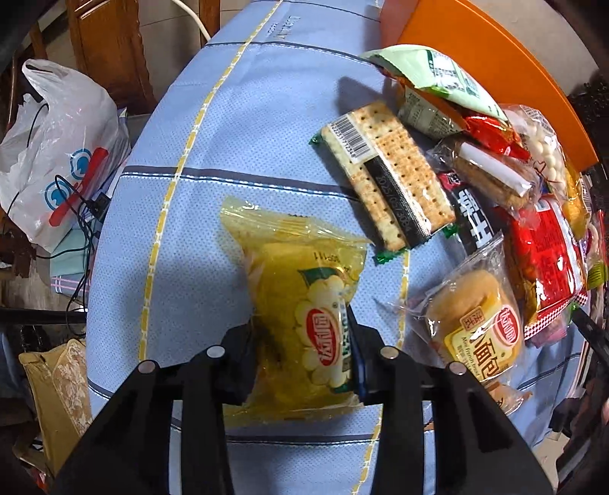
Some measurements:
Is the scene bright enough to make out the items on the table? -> Yes, the tabletop is well lit and the items on it are easy to see.
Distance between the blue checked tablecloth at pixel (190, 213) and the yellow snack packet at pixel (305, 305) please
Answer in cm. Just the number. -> 9.0
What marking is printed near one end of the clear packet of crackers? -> A barcode
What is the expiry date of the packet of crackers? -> I can't tell the expiry date from this photo.
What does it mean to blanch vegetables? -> Boil briefly, then chill in ice water
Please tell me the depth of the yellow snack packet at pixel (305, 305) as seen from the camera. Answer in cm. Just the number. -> 8.4
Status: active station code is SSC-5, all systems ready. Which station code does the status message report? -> The status message reports station code SSC-5.
